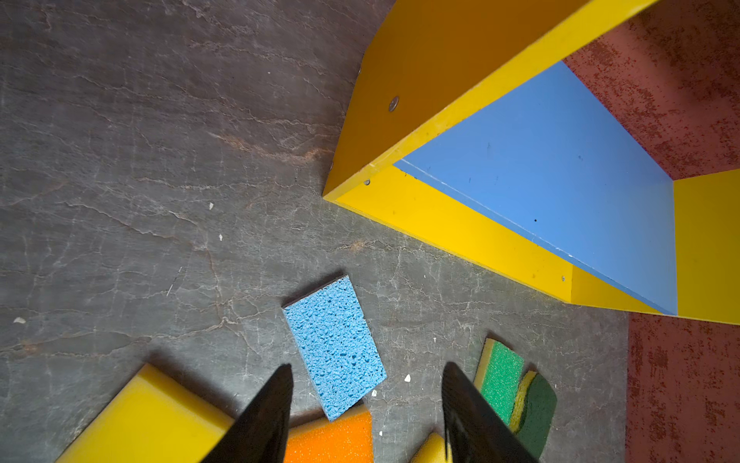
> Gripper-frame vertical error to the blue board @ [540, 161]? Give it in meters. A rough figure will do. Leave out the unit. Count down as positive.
-0.03
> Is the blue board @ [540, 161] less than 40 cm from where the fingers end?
yes
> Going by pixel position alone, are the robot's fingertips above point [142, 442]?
yes
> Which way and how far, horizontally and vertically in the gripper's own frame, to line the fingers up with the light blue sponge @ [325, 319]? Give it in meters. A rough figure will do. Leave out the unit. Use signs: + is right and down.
(-0.04, 0.12)
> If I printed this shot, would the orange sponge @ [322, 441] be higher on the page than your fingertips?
no
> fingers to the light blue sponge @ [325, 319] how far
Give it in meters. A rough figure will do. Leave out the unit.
0.19
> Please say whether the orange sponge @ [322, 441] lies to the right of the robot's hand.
no
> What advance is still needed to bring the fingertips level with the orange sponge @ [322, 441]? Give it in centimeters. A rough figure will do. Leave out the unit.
8
